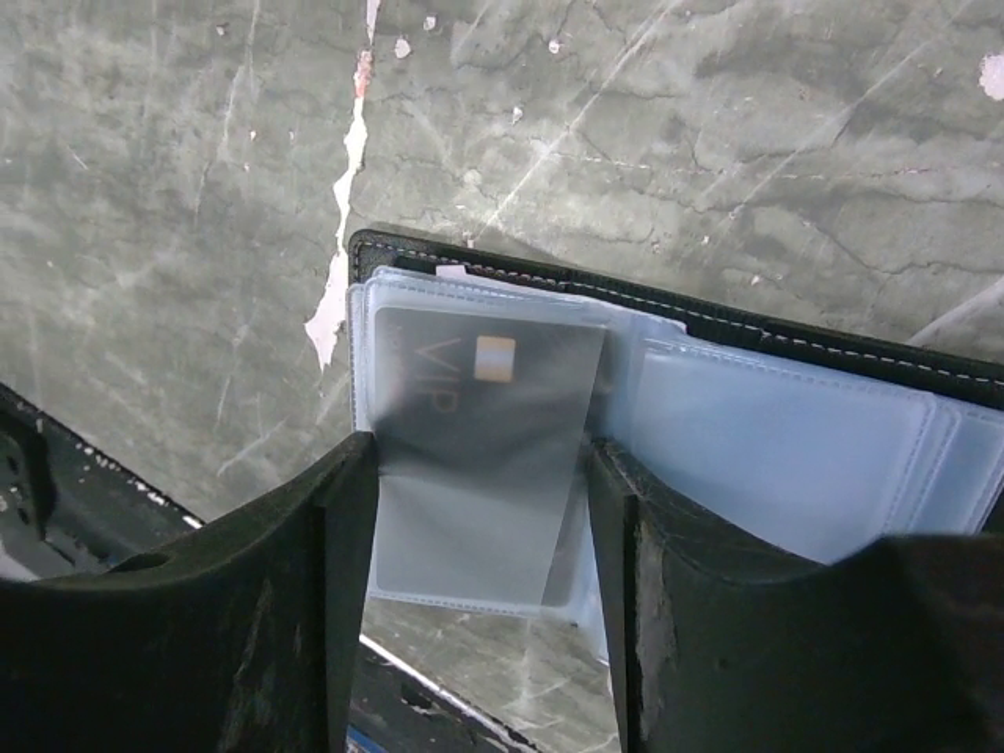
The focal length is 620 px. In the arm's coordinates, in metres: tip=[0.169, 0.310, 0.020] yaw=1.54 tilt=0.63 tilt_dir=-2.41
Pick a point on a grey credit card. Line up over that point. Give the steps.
Grey credit card: pixel (487, 392)
Spot straight below the gripper: (501, 441)
Offset right in the picture ≈ -0.001 m
Offset up in the picture ≈ 0.015 m
Picture right, in the arm's axes = (cos(yaw), sin(yaw)) = (cos(1.54), sin(1.54)) = (0.031, 1.000)
Picture up, in the arm's axes = (-sin(yaw), cos(yaw)) = (-1.000, 0.031)
Move = offset right × picture right + offset up × picture up = -0.001 × (0.031, 1.000) + 0.015 × (-1.000, 0.031) = (-0.015, -0.001) m
Target = tip + move = (0.169, 0.310) + (-0.015, -0.001) = (0.154, 0.309) m
Length of the move = √((-0.015)² + (-0.001)²) = 0.015 m
Lined up before the move (within 0.02 m)? 0.015 < 0.02, so yes
